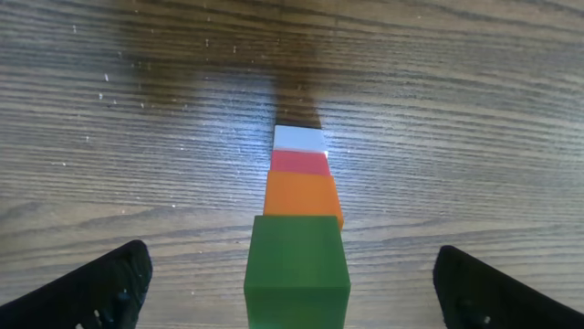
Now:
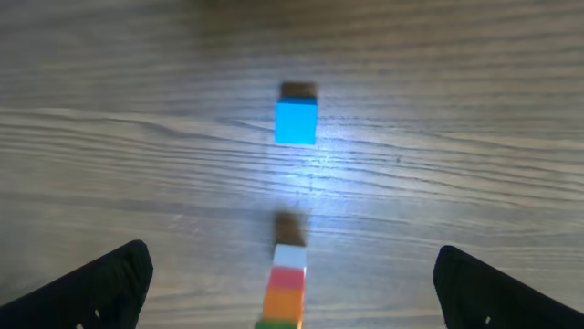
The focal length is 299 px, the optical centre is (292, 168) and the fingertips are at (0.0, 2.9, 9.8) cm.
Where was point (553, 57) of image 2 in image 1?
out of view
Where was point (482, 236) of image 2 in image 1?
out of view
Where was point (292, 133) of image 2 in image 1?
out of view
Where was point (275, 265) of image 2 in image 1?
[276, 148]
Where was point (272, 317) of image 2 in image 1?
[281, 215]
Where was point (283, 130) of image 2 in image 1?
out of view
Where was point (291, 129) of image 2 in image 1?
out of view
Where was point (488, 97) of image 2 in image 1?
out of view
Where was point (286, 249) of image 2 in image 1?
[292, 130]
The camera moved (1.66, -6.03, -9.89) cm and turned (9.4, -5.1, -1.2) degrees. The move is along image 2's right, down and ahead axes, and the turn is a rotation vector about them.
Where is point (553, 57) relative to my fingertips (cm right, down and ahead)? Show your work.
Same point in image 1: out of view, so can't triangulate
Estimated depth ≈ 19.7 cm
Right of the camera ≈ 17.4 cm
Down from the camera ≈ -7.4 cm
Offset = (right, down, depth) - fingertips = (17.4, -7.4, 19.7) - (0.0, 2.9, 9.8) = (17.4, -10.3, 9.9) cm
Between the fingers? no
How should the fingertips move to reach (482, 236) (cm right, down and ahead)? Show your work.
Same point in image 1: out of view, so can't triangulate
Estimated depth ≈ 24.6 cm
Right of the camera ≈ 15.8 cm
Down from the camera ≈ 5.7 cm
Offset = (right, down, depth) - fingertips = (15.8, 5.7, 24.6) - (0.0, 2.9, 9.8) = (15.8, 2.8, 14.8) cm
Between the fingers? no
